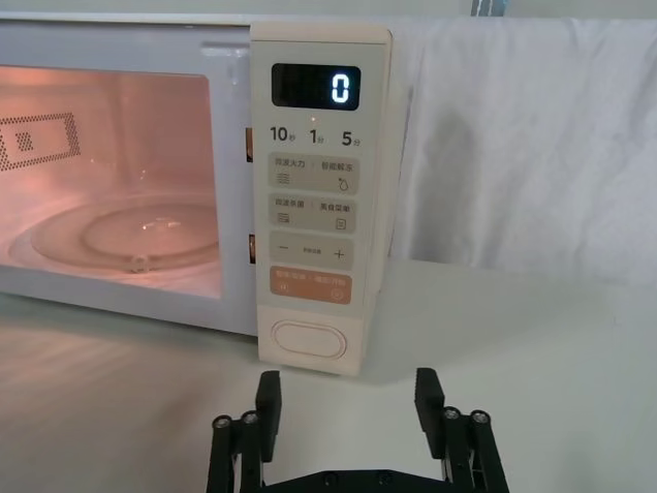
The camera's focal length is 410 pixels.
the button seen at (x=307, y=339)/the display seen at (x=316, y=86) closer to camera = The display
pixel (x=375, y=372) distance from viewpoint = 33.9 centimetres
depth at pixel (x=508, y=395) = 32.2 centimetres
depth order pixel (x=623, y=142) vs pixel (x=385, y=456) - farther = Pixel (x=623, y=142)
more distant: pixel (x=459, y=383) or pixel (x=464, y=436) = Pixel (x=459, y=383)
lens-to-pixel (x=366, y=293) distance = 28.2 centimetres
